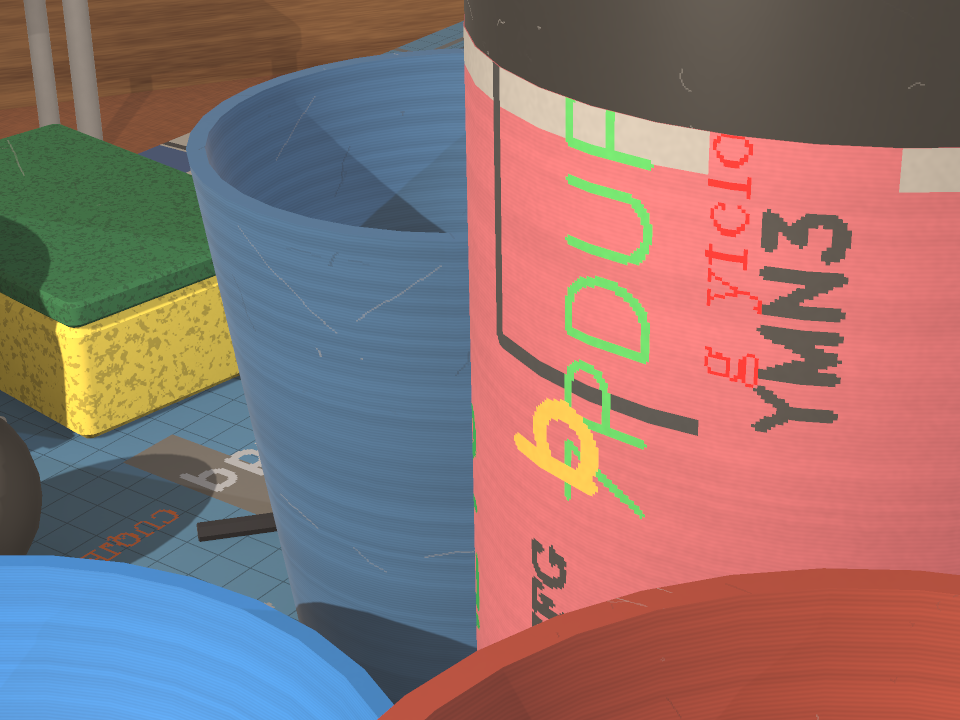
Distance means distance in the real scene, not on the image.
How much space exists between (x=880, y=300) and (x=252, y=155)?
0.610 ft

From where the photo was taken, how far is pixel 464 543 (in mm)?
292

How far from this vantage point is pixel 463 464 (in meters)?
0.283

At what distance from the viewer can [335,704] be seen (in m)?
0.256

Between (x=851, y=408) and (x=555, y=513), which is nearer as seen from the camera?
(x=851, y=408)

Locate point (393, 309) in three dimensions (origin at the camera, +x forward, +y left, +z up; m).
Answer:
(0.269, 0.012, 0.007)

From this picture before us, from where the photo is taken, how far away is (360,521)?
0.295 metres

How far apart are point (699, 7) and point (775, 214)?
18mm

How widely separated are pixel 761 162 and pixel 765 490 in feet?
0.098

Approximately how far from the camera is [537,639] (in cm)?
14.9

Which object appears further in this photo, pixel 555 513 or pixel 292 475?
pixel 292 475

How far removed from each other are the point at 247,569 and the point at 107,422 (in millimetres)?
66

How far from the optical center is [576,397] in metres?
0.169

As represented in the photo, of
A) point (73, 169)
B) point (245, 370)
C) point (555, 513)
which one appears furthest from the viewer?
point (73, 169)

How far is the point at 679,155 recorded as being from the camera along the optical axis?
5.98 inches

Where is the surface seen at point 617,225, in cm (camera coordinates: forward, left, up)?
(15.9, -1.2, 1.1)

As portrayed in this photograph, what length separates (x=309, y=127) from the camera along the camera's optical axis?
1.089 feet

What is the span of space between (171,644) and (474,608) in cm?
5.0

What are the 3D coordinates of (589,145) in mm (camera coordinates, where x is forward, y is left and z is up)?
(157, -9, 18)

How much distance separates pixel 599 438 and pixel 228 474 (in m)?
0.244

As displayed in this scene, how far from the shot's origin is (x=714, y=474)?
163 mm

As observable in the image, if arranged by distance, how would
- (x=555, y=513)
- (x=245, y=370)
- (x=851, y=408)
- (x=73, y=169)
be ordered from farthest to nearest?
(x=73, y=169), (x=245, y=370), (x=555, y=513), (x=851, y=408)
